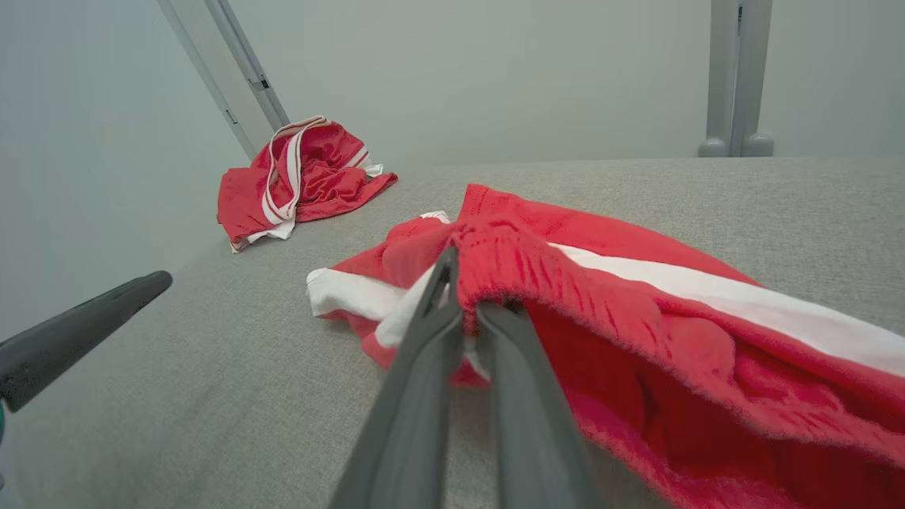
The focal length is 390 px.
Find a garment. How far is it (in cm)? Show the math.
Pixel: (310, 179)
Edges: (218, 210), (365, 148)
Apparent size = sqrt((365 - 218)^2 + (210 - 148)^2) = 160 px
Actual size ≈ 19.3 cm
Depth = focal length * actual size / apparent size = 390 * 19.3 / 160 = 47.0 cm
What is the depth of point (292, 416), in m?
0.228
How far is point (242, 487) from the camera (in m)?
0.204
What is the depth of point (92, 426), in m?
0.282
